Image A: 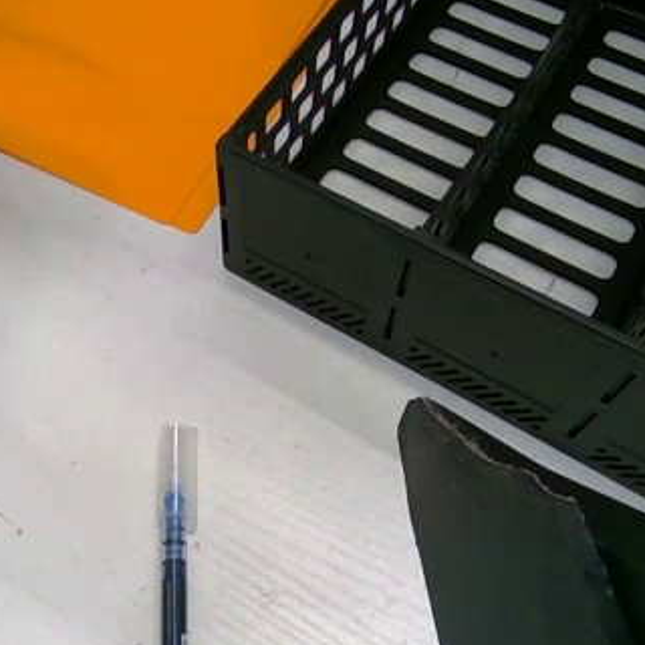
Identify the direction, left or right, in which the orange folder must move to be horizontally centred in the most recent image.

Right.

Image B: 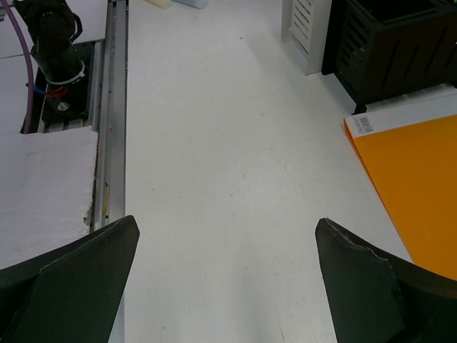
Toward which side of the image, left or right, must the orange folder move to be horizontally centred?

Left.

